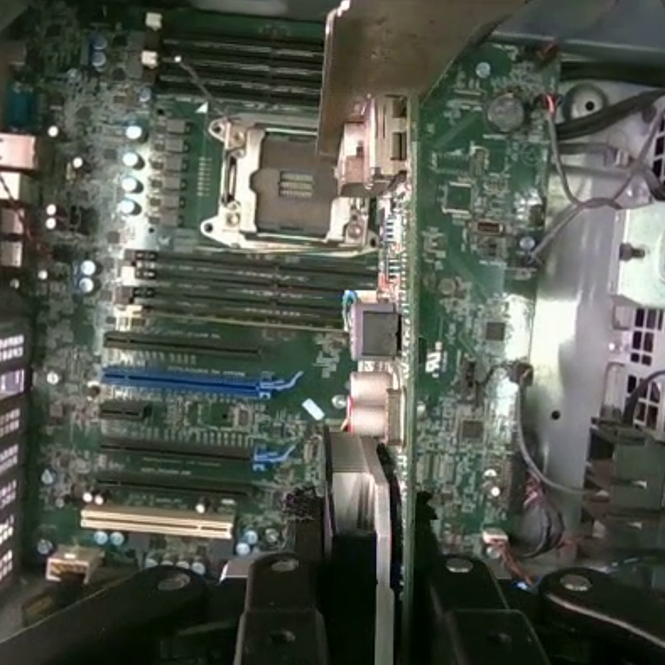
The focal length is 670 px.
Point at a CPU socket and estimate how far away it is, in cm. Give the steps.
Position in the image: (279, 206)
Opposite edges: (288, 252), (298, 119)
Span in the image = √((298 − 288)² + (252 − 119)²) = 133 px
True span ≈ 7.5 cm
Depth = focal length × true span / span in the image = 670 × 7.5 / 133 = 37.8 cm
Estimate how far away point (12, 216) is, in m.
0.356
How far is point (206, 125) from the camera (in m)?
0.372
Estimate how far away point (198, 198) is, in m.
0.375
